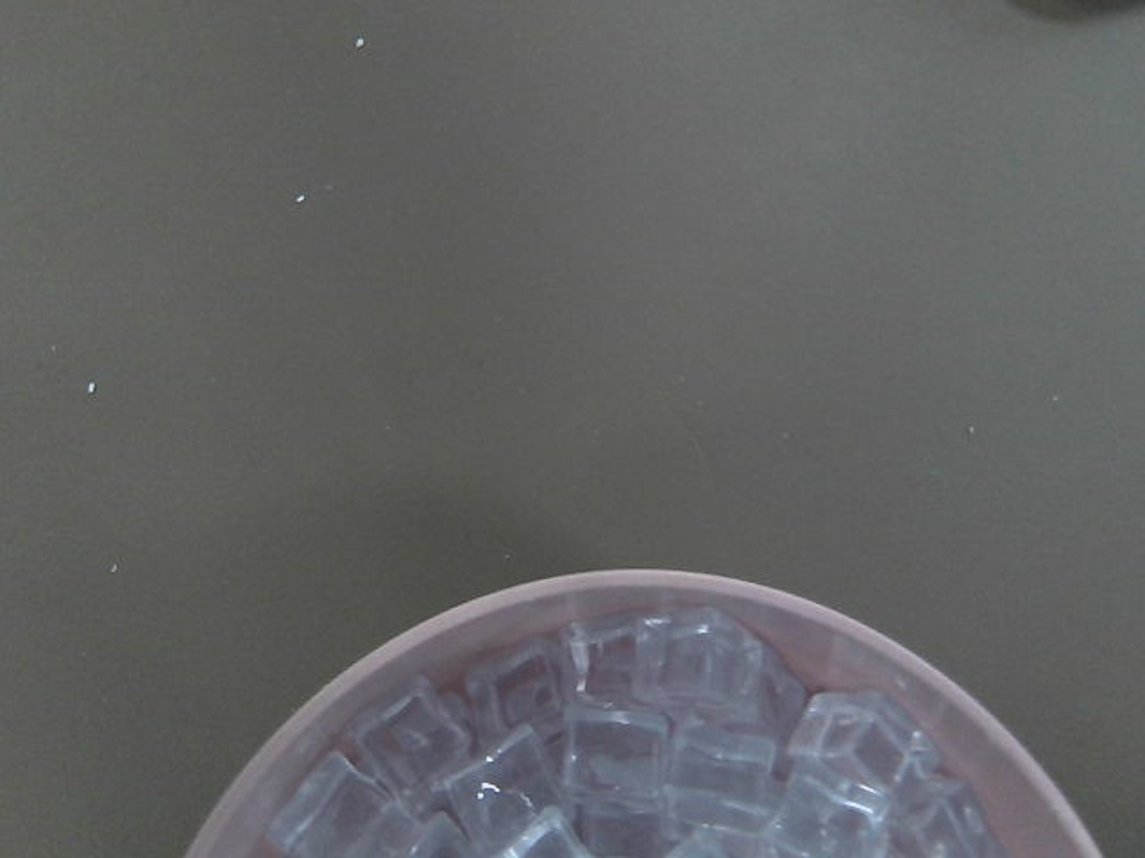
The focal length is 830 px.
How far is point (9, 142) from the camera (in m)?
0.29
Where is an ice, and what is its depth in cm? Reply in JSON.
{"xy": [614, 746], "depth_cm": 19.8}
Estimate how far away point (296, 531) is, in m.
0.27
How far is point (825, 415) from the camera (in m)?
0.28
